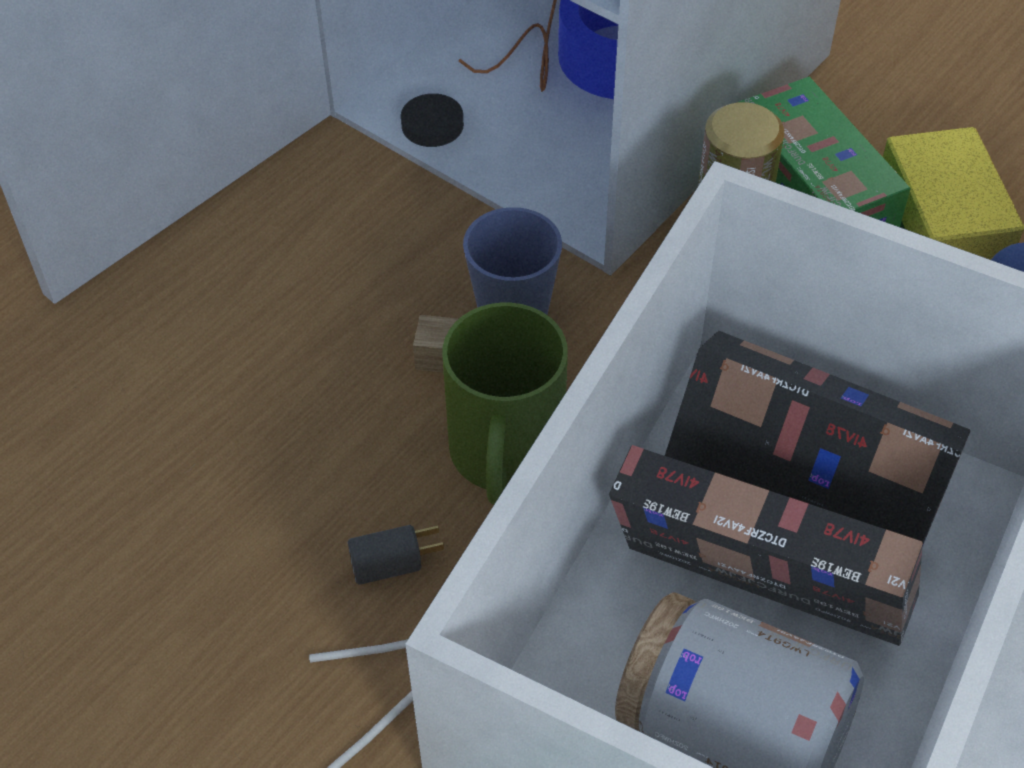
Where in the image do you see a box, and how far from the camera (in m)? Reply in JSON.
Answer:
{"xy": [814, 437], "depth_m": 0.939}

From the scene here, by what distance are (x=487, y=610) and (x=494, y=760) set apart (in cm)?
7.9

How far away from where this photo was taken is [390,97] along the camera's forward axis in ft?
4.033

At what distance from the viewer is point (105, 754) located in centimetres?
89.8

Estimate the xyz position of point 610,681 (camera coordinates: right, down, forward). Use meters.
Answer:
(0.060, 0.180, 0.920)

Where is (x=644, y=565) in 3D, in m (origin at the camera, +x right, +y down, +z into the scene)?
(0.084, 0.116, 0.969)

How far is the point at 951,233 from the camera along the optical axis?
3.570 feet

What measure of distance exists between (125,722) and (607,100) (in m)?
0.617

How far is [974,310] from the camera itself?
919mm

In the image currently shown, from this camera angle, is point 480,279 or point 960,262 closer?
point 960,262

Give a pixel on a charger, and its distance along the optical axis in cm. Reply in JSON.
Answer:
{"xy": [389, 553], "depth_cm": 94.4}

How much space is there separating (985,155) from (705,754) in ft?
1.816

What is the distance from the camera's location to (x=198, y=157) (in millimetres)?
1133

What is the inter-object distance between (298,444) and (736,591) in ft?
1.015

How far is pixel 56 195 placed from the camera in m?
1.045

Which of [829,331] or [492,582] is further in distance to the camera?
[829,331]

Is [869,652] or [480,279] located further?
[480,279]

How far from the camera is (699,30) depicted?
1.027 metres

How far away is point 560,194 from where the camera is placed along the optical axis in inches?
45.76
